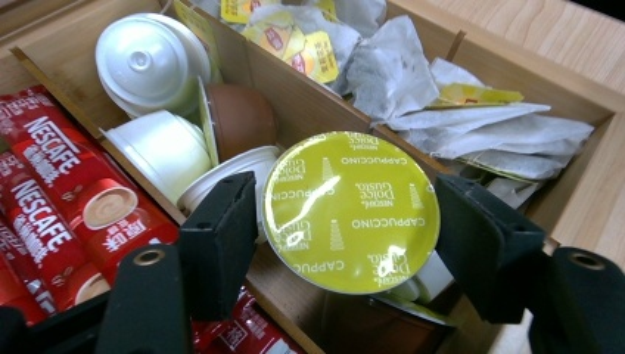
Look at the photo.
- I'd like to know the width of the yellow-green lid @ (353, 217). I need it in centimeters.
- 4.6 cm.
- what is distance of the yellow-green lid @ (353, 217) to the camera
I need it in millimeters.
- 81 mm.
